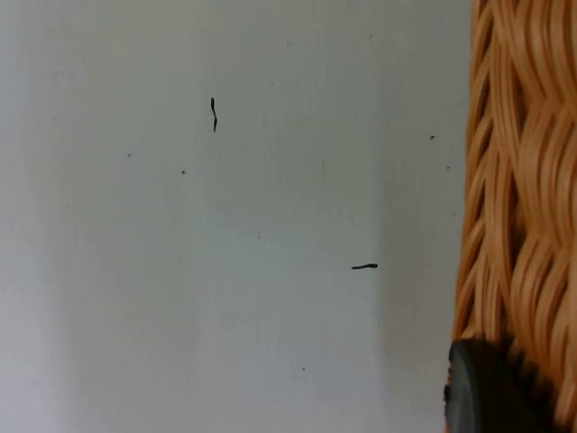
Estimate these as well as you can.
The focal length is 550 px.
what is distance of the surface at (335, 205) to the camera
around 10.1 inches
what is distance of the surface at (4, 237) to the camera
around 8.2 inches
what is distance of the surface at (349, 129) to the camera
around 10.0 inches
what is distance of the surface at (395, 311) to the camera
around 10.9 inches
